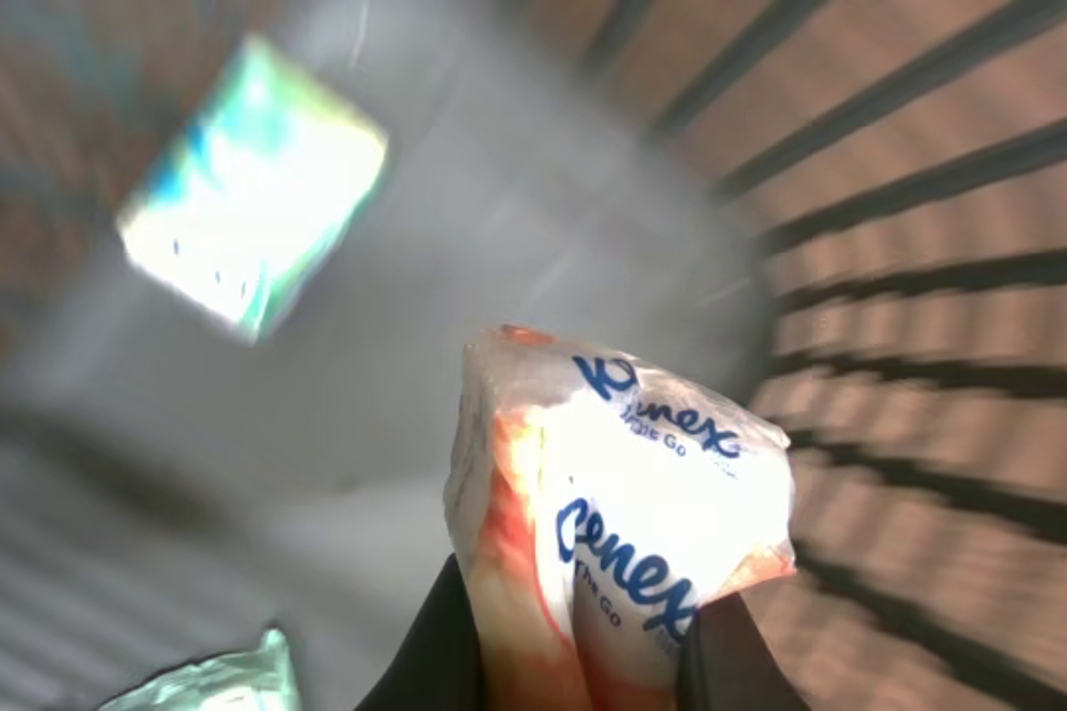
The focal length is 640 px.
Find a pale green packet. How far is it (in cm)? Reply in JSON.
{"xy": [232, 224], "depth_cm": 21.8}
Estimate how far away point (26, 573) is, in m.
0.228
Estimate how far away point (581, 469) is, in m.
0.065
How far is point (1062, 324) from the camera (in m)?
0.158
